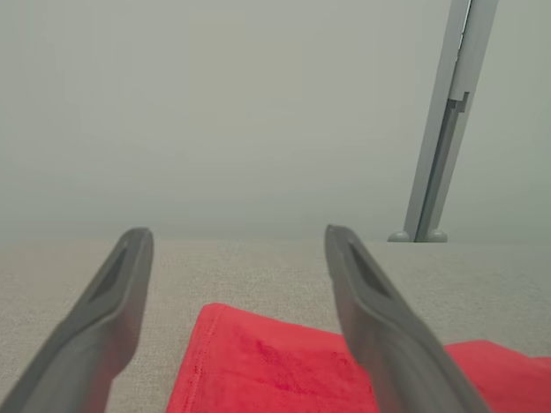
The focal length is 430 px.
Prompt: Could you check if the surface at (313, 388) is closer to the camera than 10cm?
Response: No

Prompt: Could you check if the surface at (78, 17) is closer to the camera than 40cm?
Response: No

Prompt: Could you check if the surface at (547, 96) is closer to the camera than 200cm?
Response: Yes

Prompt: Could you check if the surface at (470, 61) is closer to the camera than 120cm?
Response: Yes

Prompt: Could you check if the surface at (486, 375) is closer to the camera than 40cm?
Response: Yes

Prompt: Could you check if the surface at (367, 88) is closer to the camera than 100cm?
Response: Yes

